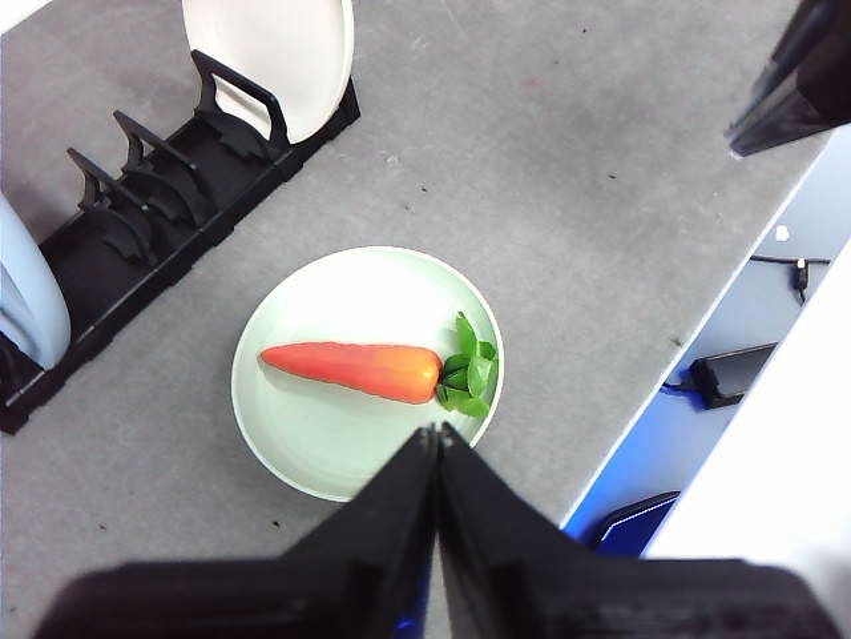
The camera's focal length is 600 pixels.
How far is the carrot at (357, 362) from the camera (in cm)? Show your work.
Physical span: about 12.4 cm
Edge pixels: (280, 346), (437, 380)
Span in pixels = sqrt((437 - 280)^2 + (380 - 346)^2) = 161 px
Distance = focal length * physical span / span in pixels = 600 * 12.4 / 161 = 46.2 cm
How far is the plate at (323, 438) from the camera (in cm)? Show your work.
Physical span: about 20.1 cm
Edge pixels: (238, 421), (489, 310)
Span in pixels = sqrt((489 - 238)^2 + (421 - 310)^2) = 274 px
Distance = focal length * physical span / span in pixels = 600 * 20.1 / 274 = 44.0 cm
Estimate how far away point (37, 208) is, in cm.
56.2
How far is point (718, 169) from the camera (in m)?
0.519
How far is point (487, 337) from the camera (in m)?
0.453
